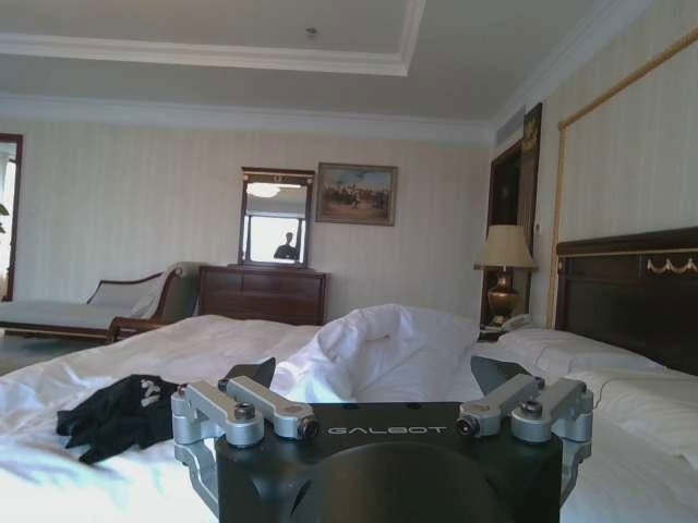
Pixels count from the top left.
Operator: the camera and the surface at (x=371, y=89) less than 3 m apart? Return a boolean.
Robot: false
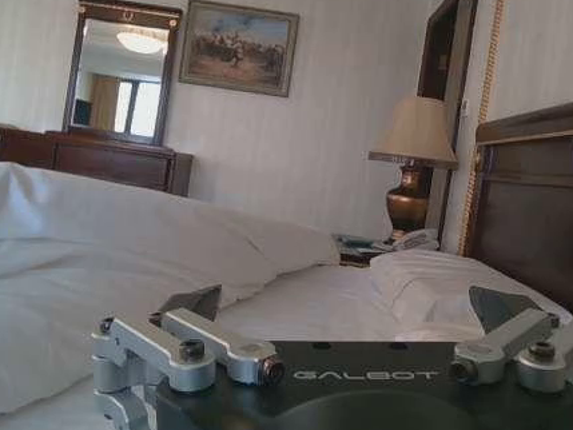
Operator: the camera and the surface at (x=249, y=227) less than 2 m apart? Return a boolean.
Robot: true
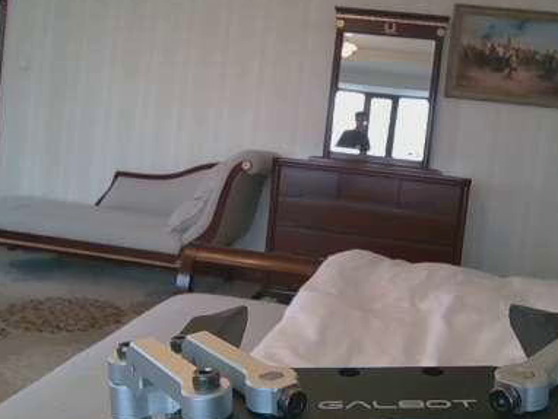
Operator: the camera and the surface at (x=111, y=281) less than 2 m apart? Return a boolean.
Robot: false
